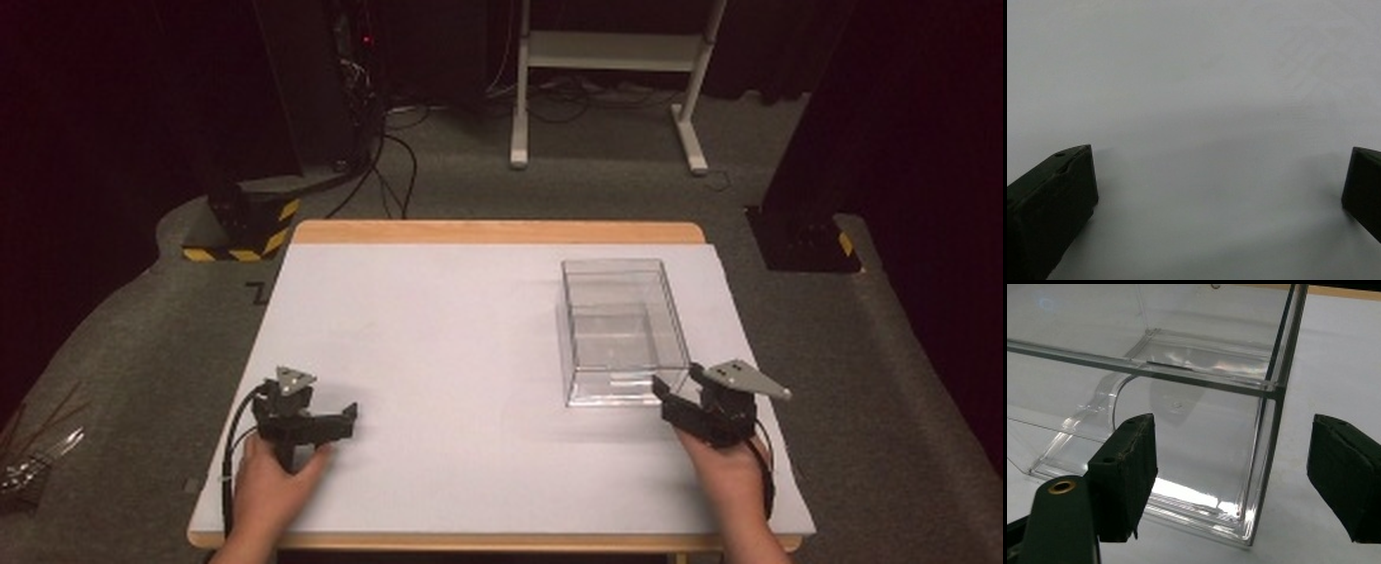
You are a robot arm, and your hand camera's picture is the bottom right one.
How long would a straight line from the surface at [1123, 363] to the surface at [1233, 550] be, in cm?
11.6 centimeters.

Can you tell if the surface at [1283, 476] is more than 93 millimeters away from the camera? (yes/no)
Yes.

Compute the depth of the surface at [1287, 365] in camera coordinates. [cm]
7.1 centimeters.

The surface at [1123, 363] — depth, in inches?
3.1 inches.

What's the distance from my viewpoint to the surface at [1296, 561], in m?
0.139 meters.

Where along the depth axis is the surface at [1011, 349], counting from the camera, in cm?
9.1 centimeters.

